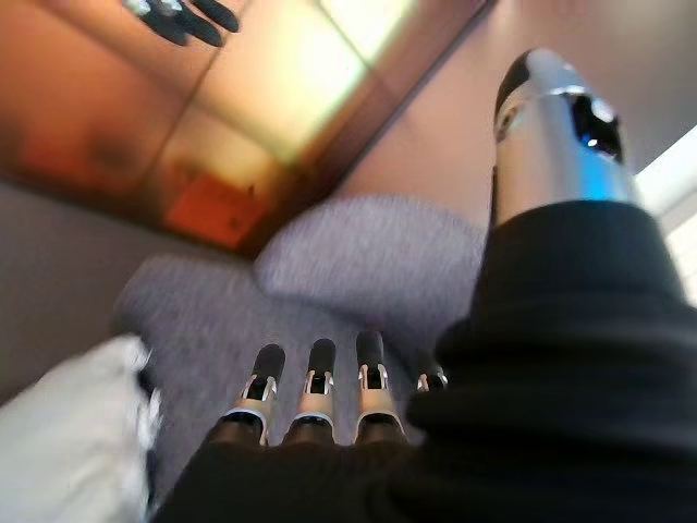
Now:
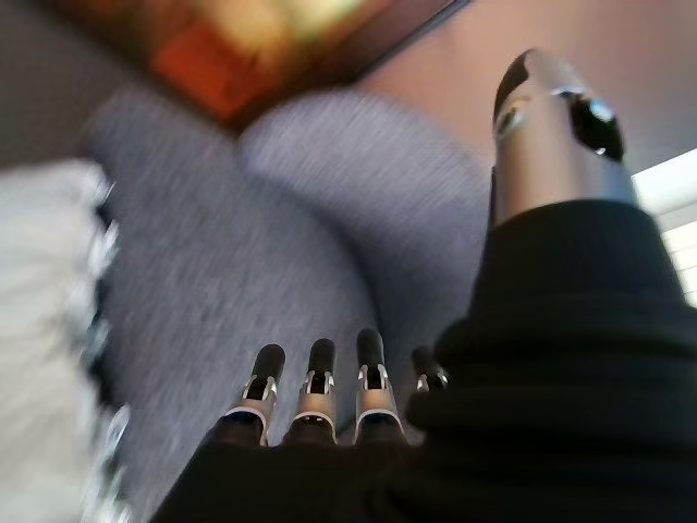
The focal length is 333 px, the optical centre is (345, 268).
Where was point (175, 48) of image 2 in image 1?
[182, 202]
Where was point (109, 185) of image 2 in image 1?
[148, 351]
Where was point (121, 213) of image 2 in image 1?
[161, 376]
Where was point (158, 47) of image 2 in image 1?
[167, 205]
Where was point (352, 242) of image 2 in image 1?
[378, 327]
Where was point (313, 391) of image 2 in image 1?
on the gripper
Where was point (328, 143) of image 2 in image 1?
[331, 247]
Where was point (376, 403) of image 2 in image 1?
on the gripper
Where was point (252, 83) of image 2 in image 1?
[251, 210]
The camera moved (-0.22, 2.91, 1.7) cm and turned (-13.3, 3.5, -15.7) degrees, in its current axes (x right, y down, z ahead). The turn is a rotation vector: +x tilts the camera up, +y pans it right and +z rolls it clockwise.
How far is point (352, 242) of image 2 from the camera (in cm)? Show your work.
Match in image 1: (378, 327)
Lens distortion: small
With the camera's turn undone = (378, 327) rotated by (13.3, -3.5, 15.7) degrees = (351, 254)
Shift in y = 254 − 242 = 12 px
Pixels from centre = 254 − 268 = -14 px
Depth = (focal length × move down − pixels from centre × move ahead) / shift = (333 × 2.91 − (-14) × 1.7) / 12 = (969.03 − (-23.8)) / 12 = 992.83 / 12 = 82.7 cm
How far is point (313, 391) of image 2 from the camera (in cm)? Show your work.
Match in image 1: it moves with the camera, so can't triangulate
Estimated depth ≈ 11.3 cm
